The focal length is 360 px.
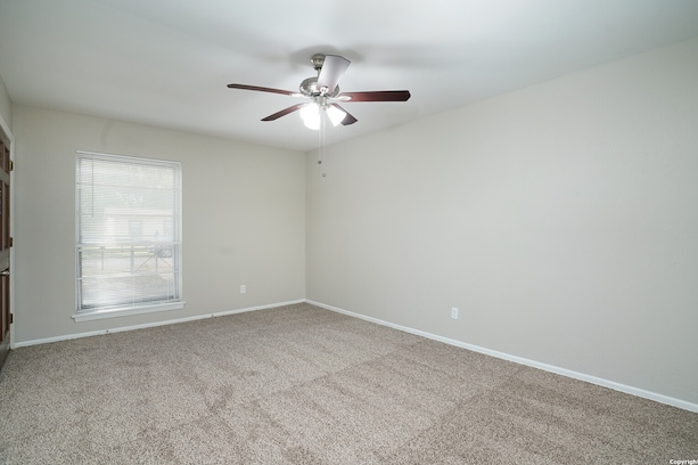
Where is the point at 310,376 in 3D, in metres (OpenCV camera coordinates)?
(-0.32, 1.20, 3.02)

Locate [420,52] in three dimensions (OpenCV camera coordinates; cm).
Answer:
(52, -130, 261)

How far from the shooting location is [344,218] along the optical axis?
5.21m

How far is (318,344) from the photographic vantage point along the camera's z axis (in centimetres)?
384

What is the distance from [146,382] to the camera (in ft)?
9.54

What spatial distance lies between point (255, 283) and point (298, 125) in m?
2.42

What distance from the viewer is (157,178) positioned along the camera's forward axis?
4621 millimetres

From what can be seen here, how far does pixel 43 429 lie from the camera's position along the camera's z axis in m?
2.22

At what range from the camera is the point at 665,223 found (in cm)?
252

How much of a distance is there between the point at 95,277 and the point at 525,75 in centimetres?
491

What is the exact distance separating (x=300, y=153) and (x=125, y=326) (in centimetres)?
342

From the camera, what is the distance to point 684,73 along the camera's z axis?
95.5 inches

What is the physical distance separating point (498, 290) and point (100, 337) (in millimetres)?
4270

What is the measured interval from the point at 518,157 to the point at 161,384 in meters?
3.58

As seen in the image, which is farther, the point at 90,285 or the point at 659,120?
the point at 90,285

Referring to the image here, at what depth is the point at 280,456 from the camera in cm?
197

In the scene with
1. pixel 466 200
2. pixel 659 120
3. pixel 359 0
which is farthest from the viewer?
pixel 466 200

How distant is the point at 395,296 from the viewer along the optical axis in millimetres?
4478

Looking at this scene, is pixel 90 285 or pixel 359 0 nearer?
pixel 359 0

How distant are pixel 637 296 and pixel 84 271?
210 inches

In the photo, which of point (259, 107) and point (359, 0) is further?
point (259, 107)

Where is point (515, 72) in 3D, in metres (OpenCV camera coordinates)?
(1.35, -1.30, 2.91)

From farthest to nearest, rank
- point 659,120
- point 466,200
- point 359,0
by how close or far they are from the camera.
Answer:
1. point 466,200
2. point 659,120
3. point 359,0
